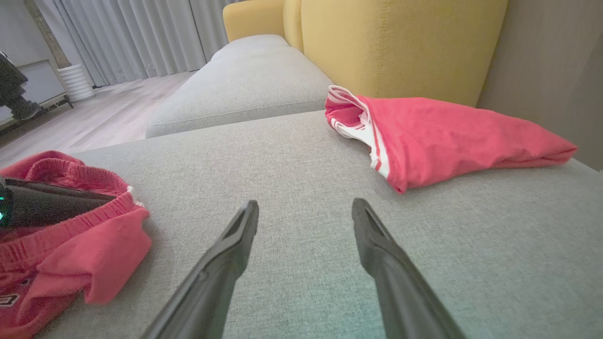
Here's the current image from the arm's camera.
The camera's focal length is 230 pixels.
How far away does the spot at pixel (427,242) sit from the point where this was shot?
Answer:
Looks like 0.171 m.
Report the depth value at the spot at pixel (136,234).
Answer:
Looks like 0.164 m.
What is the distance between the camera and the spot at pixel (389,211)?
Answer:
Somewhere near 0.195 m.
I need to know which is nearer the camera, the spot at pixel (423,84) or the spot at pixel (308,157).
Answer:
The spot at pixel (308,157) sits closer.
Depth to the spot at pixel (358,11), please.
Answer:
Roughly 0.530 m from the viewpoint.
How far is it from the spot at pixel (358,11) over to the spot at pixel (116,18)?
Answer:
Somewhere around 3.841 m.
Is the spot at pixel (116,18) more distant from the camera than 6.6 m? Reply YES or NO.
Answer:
NO
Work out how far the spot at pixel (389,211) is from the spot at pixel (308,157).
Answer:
Somewhere around 0.111 m.
